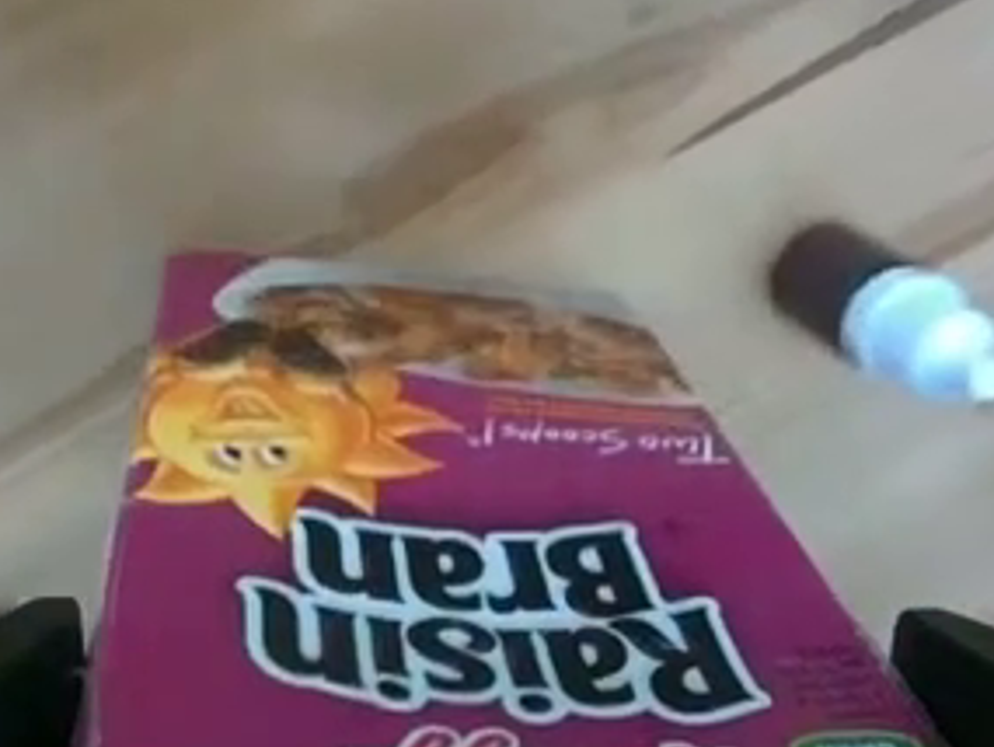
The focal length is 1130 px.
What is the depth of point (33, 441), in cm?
18.6
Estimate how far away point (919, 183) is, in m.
0.194
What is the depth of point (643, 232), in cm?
18.9
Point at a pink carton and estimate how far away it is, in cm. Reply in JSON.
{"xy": [493, 731], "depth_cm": 8.3}
